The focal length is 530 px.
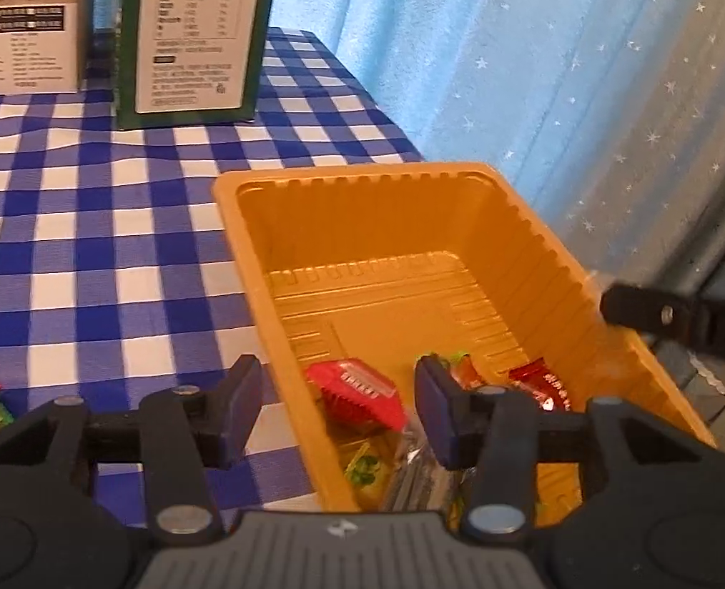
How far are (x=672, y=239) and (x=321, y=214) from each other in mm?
981

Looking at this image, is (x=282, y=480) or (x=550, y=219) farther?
(x=550, y=219)

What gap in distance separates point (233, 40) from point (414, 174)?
0.19m

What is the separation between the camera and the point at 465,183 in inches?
15.03

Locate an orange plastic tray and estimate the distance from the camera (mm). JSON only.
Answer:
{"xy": [399, 213], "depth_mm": 368}

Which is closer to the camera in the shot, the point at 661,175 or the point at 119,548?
the point at 119,548

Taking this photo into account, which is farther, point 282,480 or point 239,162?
point 239,162

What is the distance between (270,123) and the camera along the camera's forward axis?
47.1 centimetres

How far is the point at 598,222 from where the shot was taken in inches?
43.80

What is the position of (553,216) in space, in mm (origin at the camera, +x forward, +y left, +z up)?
(1126, -426, 165)

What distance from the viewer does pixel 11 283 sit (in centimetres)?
27.9

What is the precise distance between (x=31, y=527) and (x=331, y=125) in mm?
478

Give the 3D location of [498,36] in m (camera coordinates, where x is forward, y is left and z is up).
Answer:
(0.732, -0.214, 0.391)

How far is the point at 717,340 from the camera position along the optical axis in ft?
0.43

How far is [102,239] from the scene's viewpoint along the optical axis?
32.4 centimetres

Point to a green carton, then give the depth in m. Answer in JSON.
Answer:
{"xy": [195, 6], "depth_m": 0.356}

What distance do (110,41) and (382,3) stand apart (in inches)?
15.97

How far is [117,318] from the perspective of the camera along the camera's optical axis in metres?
0.29

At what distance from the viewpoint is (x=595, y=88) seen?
2.788 ft
